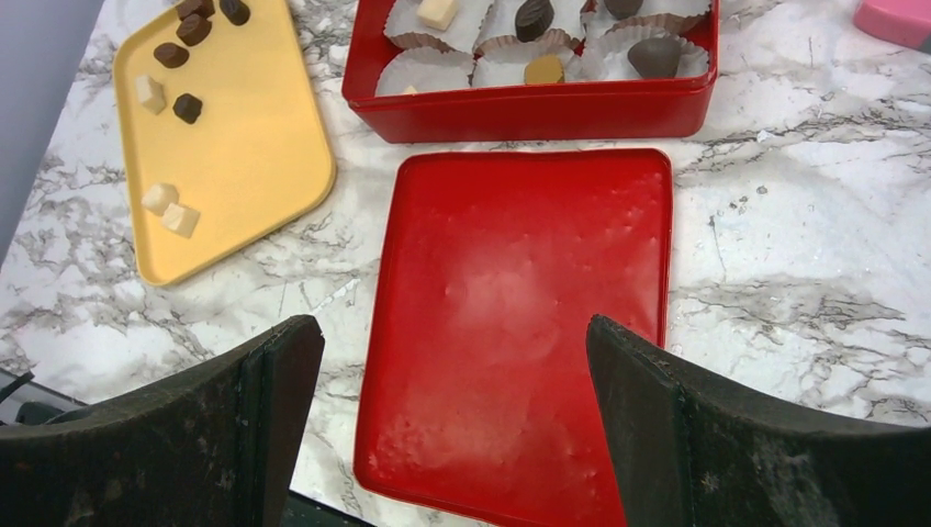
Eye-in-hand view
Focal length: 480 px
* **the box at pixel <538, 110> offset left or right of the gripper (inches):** right: 2.0
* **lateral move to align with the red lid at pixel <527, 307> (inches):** right: 1.8
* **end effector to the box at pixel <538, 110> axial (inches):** 7.8
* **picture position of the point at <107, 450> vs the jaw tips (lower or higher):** lower
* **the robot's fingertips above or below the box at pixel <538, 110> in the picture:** below
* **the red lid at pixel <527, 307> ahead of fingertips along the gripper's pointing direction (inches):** 4.2
